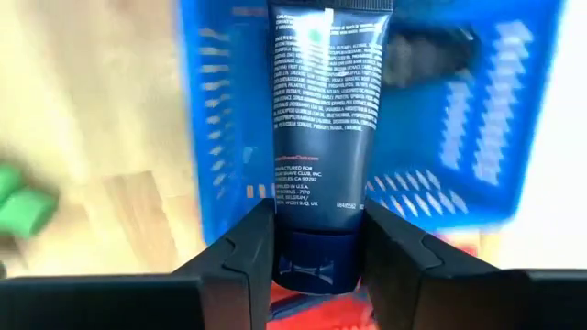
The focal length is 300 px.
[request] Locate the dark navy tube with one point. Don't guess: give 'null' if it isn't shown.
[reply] (330, 110)
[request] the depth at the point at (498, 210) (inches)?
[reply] approx. 6.0 inches
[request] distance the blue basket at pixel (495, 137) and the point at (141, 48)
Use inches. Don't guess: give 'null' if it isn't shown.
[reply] approx. 7.4 inches
